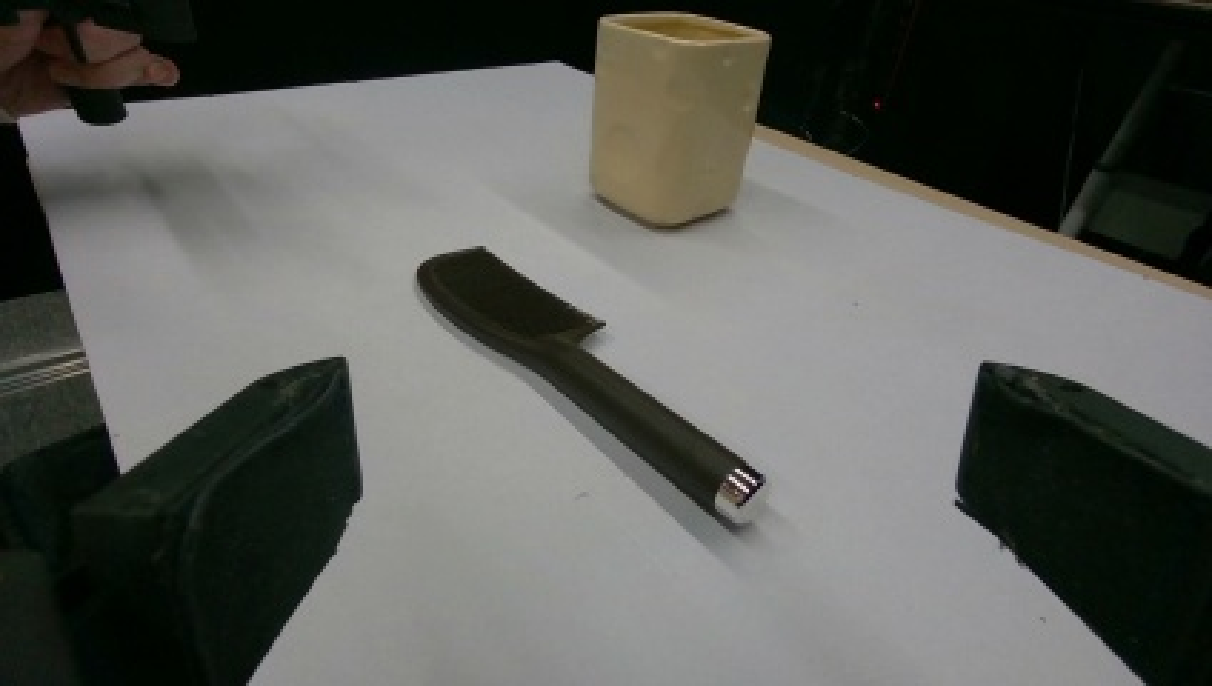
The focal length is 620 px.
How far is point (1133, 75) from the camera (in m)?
1.372
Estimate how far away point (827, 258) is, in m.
0.374
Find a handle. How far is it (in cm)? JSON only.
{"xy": [684, 453], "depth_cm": 21.2}
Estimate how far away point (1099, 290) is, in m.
0.367
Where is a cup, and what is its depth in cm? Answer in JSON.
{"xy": [678, 64], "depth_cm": 32.4}
